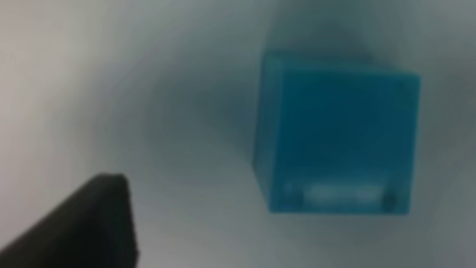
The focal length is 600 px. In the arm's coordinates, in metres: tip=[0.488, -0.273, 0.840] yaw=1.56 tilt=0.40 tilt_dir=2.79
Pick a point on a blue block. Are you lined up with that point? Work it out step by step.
Blue block: pixel (336, 130)
Going straight down, the gripper lands at: (284, 158)
Gap right in the picture: about 0.014 m
Gap up in the picture: about 0.006 m
Picture right, in the arm's axes = (cos(yaw), sin(yaw)) = (cos(1.56), sin(1.56)) = (0.011, 1.000)
Picture up, in the arm's axes = (-sin(yaw), cos(yaw)) = (-1.000, 0.011)
Move = gap right * picture right + gap up * picture up = 0.014 * (0.011, 1.000) + 0.006 * (-1.000, 0.011) = (-0.006, 0.014) m
New position = tip + move = (0.488, -0.273) + (-0.006, 0.014) = (0.482, -0.259) m
Length of the move = sqrt((-0.006)^2 + 0.014^2) = 0.015 m
Lined up (within 0.02 m)? 0.015 < 0.02, so yes
